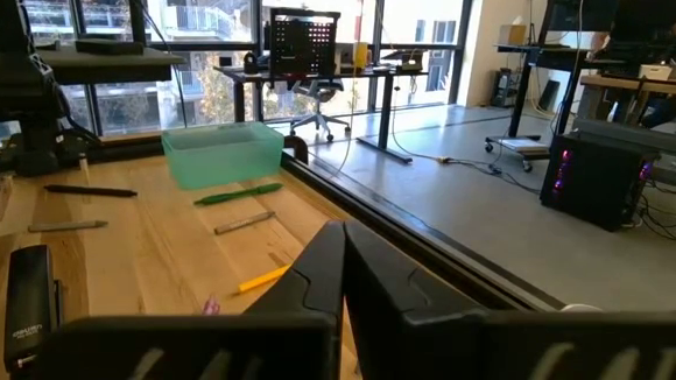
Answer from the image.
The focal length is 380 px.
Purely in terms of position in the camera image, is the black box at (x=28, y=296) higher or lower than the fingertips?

lower

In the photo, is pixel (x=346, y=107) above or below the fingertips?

above

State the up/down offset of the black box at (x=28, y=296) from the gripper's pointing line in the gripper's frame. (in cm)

down 13.4 cm

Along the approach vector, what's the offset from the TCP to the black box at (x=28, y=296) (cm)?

13.6 cm

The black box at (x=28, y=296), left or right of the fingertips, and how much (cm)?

left 22.5 cm

